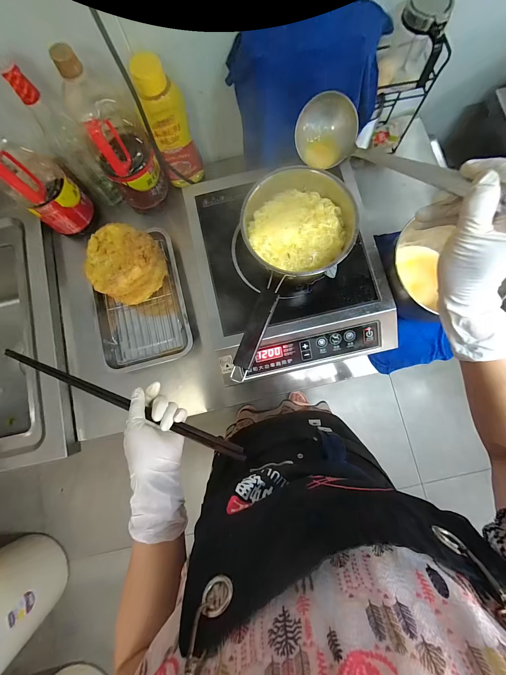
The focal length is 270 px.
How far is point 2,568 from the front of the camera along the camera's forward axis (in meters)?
1.04

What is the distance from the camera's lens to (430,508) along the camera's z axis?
240 mm

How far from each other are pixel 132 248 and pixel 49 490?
1534 millimetres

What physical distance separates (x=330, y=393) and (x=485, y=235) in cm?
119.6

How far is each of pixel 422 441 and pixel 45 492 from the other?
192.7 cm

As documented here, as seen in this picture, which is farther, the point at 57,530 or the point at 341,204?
the point at 57,530

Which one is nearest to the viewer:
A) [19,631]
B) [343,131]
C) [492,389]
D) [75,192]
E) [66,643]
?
[492,389]

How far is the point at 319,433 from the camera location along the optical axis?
19.26 inches

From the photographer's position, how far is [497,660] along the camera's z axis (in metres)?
0.14

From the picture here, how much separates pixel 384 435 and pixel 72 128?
5.112ft

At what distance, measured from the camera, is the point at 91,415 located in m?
0.65

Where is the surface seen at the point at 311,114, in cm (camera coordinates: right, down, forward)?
(7.3, -28.0, 33.4)

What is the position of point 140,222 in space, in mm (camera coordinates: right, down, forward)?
(-301, -306, 710)

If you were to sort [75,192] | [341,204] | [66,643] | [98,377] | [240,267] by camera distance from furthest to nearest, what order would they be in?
[66,643] → [98,377] → [75,192] → [240,267] → [341,204]

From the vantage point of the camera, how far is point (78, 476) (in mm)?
1411

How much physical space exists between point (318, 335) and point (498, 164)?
333 mm

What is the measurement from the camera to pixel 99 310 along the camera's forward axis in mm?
603

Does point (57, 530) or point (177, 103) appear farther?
point (57, 530)

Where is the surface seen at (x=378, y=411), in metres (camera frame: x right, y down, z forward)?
(0.627, 0.367, 1.326)

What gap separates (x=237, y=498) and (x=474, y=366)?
295 mm

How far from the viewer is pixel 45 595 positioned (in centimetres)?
112.0

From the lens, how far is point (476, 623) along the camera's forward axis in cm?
15.2

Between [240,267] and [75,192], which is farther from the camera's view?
[75,192]
